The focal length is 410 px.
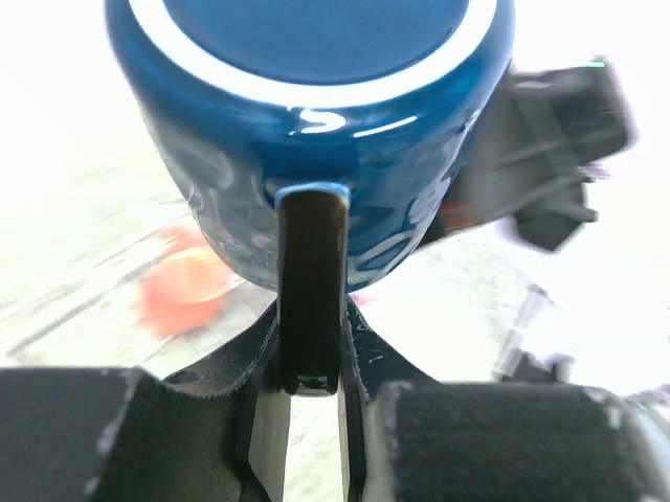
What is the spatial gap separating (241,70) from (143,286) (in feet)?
1.573

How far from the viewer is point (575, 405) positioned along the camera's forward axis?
0.107 ft

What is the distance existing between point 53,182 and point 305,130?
0.535 m

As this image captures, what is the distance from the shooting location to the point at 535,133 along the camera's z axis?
0.212 metres

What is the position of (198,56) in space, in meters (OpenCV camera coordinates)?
(-0.022, -0.032, 0.066)

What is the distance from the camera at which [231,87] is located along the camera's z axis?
65 mm

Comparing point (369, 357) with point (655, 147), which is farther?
point (655, 147)

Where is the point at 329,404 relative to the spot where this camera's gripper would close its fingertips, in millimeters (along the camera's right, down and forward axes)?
(0, 185, 400)

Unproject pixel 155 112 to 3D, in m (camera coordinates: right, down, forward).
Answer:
(-0.031, -0.025, 0.071)

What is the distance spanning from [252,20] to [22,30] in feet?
1.542

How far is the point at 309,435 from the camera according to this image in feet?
1.707

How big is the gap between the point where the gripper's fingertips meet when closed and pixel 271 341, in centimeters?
5.3

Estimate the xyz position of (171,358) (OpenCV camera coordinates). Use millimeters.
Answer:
(-189, 121, 474)

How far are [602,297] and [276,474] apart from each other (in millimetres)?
937

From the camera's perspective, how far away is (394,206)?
0.297ft

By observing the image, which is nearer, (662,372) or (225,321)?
(225,321)

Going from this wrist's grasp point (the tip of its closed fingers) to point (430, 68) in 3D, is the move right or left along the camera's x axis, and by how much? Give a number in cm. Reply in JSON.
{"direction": "right", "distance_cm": 2.2}

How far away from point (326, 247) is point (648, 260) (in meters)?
0.893

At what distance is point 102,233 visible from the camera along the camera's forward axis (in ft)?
1.601

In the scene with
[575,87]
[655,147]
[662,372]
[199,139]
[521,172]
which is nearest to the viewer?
[199,139]

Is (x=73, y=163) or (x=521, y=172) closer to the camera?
(x=521, y=172)

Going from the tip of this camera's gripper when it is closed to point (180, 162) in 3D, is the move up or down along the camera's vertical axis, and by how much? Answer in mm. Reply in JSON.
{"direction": "up", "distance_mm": 36}

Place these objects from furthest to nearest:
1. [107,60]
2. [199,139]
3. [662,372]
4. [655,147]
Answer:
[662,372] > [655,147] > [107,60] > [199,139]

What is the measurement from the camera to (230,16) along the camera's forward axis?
0.220 ft

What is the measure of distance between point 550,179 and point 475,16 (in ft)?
0.530

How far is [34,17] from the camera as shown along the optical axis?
1.297ft

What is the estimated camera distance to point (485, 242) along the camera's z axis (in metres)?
0.866
